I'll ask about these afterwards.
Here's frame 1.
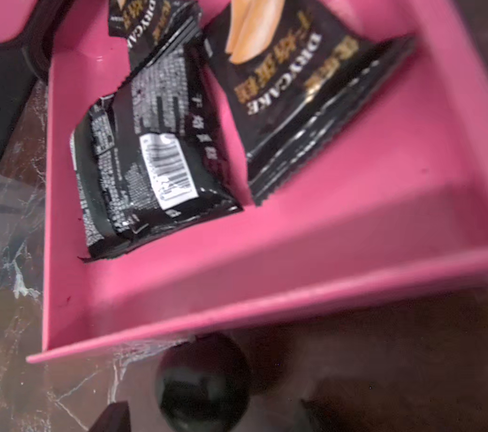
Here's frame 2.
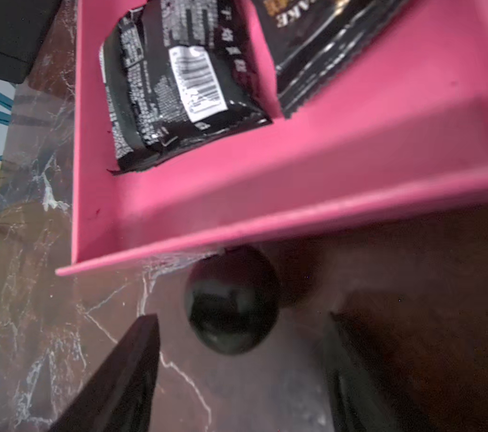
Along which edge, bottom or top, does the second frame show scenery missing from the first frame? Bottom
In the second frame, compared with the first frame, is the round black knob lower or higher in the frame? Higher
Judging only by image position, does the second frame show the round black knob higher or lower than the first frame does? Higher
